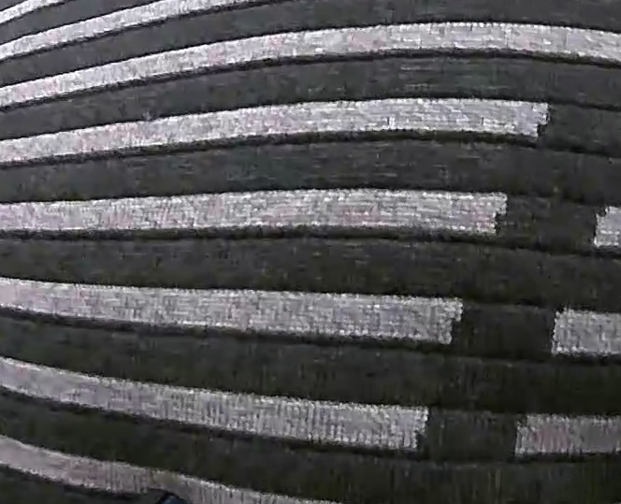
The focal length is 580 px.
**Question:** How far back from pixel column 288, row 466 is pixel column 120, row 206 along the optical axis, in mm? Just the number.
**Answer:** 29

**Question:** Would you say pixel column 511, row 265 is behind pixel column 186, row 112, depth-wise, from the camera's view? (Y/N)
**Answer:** N

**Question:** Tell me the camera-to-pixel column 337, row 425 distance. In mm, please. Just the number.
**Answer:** 105

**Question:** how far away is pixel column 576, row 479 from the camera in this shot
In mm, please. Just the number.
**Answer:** 91

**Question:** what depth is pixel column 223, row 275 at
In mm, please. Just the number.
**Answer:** 121

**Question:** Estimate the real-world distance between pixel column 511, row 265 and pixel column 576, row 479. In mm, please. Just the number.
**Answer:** 42

